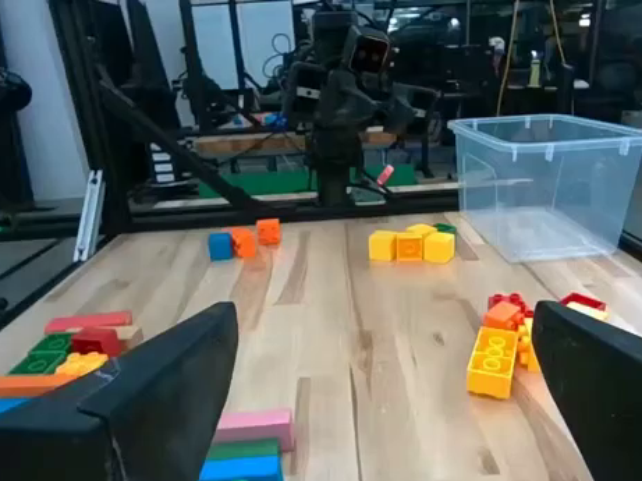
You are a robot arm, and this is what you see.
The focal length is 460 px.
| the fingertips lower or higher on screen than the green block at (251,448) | higher |
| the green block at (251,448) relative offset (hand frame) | left by 76 mm / down by 165 mm / forward by 130 mm |
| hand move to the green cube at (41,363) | left by 272 mm / down by 166 mm / forward by 222 mm |
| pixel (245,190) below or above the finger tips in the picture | above |
